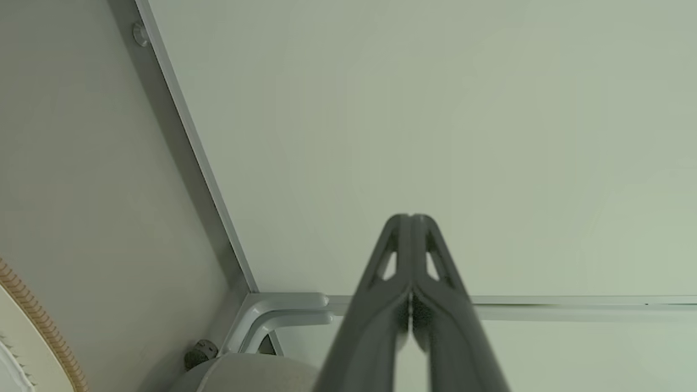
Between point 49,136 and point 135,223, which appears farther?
point 135,223

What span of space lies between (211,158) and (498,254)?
0.571 metres

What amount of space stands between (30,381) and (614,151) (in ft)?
2.628

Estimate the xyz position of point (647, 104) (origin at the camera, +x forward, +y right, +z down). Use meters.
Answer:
(0.561, 0.443, -0.138)

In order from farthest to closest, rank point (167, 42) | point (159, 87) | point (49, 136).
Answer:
point (159, 87) > point (167, 42) > point (49, 136)

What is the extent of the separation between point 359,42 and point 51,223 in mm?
480

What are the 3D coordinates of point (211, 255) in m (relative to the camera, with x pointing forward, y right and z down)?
(0.939, -0.292, 0.130)

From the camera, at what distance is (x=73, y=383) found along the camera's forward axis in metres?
0.425

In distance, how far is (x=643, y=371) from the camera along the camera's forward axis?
89.4 centimetres

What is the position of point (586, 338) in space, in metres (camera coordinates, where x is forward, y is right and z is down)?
(0.863, 0.537, 0.321)

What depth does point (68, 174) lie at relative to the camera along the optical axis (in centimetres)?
60.2

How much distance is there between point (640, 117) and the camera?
57.3 centimetres

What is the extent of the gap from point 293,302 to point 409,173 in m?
0.432

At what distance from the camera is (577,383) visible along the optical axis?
95.7cm

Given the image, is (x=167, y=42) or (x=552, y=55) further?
(x=167, y=42)

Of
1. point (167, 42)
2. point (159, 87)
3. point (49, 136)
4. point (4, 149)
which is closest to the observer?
point (4, 149)

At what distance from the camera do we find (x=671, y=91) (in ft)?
1.777

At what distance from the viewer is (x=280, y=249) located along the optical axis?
0.882 metres

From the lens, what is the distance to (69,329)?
593 mm

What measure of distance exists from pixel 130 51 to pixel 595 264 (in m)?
0.915

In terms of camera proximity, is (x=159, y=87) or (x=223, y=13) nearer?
(x=223, y=13)

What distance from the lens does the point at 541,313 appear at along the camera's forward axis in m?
0.852

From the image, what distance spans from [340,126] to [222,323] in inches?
22.03
